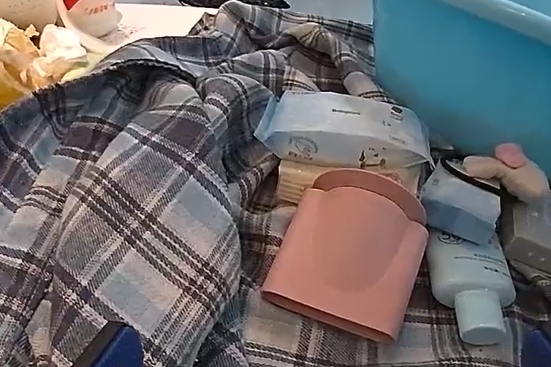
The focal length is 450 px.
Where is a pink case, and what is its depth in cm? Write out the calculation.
Position in the image: (345, 267)
Endpoints: (326, 323), (380, 175)
Apparent size = √((380 - 326)² + (323 - 175)²) = 158 px
True size ≈ 7.0 cm
Depth = focal length · true size / apparent size = 450 · 7.0 / 158 = 19.9 cm
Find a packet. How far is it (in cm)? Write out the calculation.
Position in the image: (324, 128)
Endpoints: (260, 121), (428, 140)
Apparent size = √((428 - 260)² + (140 - 121)²) = 169 px
True size ≈ 9.2 cm
Depth = focal length · true size / apparent size = 450 · 9.2 / 169 = 24.5 cm
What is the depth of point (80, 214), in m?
0.162
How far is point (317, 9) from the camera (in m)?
2.736
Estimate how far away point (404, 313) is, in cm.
19.1
